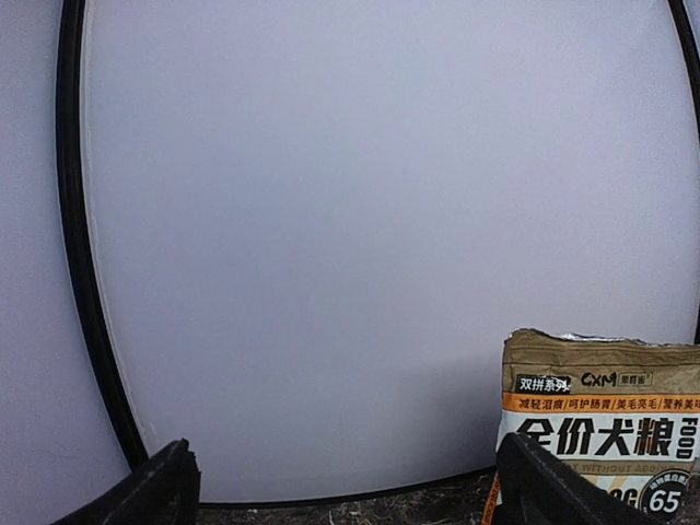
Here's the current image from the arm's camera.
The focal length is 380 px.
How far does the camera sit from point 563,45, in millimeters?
486 mm.
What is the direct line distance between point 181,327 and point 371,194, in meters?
0.334 m.
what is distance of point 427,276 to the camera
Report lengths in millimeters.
526 mm.
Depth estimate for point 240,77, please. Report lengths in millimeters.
465 mm.
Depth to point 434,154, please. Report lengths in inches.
19.8 in.
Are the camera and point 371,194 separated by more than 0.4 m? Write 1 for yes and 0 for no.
1
